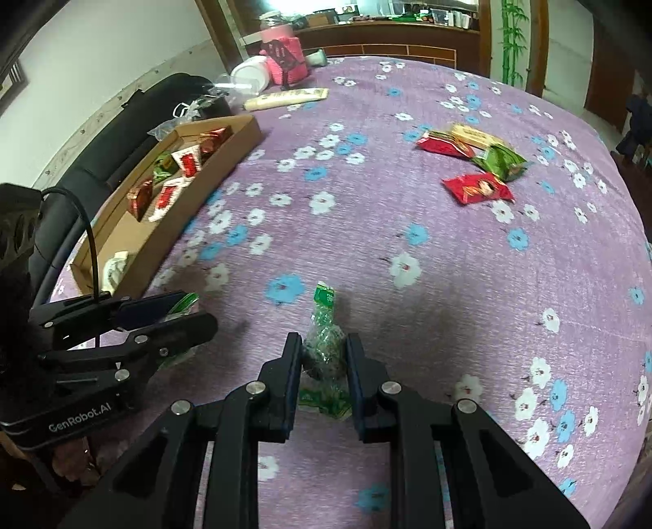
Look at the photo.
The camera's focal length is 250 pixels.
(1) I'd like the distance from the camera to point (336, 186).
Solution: about 224 mm
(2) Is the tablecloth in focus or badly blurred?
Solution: Mostly in focus
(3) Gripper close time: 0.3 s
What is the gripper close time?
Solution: The gripper close time is 0.3 s.
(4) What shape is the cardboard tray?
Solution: The cardboard tray is rectangular.
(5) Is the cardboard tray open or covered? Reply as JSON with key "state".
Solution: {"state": "open"}
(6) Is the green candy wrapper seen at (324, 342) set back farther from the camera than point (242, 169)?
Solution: nope
